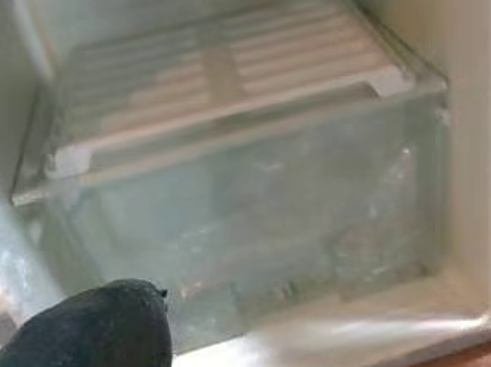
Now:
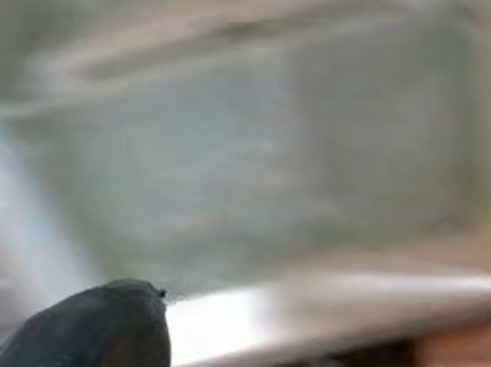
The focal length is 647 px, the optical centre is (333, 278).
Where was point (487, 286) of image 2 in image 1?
[457, 326]
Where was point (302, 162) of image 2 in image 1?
[292, 226]
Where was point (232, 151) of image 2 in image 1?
[230, 220]
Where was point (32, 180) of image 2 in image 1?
[44, 257]
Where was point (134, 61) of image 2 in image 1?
[146, 147]
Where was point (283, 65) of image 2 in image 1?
[280, 146]
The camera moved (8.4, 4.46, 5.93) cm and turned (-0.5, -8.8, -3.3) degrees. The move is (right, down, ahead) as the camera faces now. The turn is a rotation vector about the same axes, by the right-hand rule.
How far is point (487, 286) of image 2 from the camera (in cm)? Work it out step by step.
In image 1: (457, 326)
Lens distortion: small
With the camera's turn undone = (457, 326) rotated by (0.5, 8.8, 3.3) degrees = (561, 333)
Shift in x = 561 - 487 = 74 px
Pixels from centre = 561 - 333 = 228 px
Depth = (focal length * move right - pixels from centre * move ahead) / shift = (647 * 8.4 - 228 * 5.93) / 74 = (5434.8 - 1352.04) / 74 = 4082.76 / 74 = 55.2 cm
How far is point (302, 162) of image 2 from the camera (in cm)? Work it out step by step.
In image 1: (292, 226)
Lens distortion: small
With the camera's turn undone = (292, 226) rotated by (0.5, 8.8, 3.3) degrees = (395, 221)
Shift in x = 395 - 302 = 93 px
Pixels from centre = 395 - 333 = 62 px
Depth = (focal length * move right - pixels from centre * move ahead) / shift = (647 * 8.4 - 62 * 5.93) / 93 = (5434.8 - 367.66) / 93 = 5067.14 / 93 = 54.5 cm
